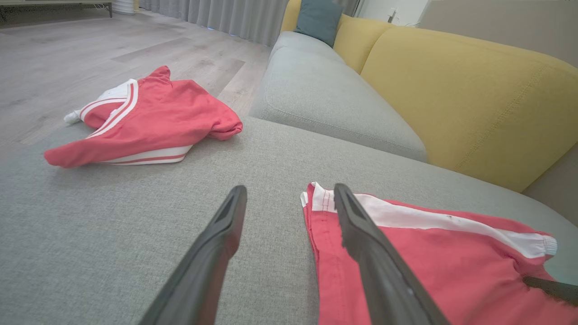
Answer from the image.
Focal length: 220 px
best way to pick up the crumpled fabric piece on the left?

pinch a raised fold and lift slowly

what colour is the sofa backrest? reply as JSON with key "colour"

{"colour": "yellow"}

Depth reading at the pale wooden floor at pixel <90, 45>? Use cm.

145.5

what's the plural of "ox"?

oxen

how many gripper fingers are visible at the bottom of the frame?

two

